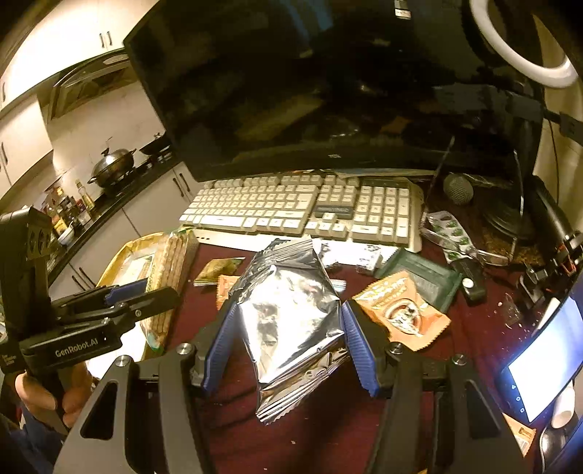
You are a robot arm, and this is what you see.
Q: Can you see whether the foil bag at <292, 321> or the point at <292, 87> is farther from the camera?
A: the point at <292, 87>
Q: Depth to the point at <395, 244>, please. Give it in inches.
A: 10.1 inches
Q: Report the depth value at the point at <185, 234>. Give it in inches.
A: 14.5 inches
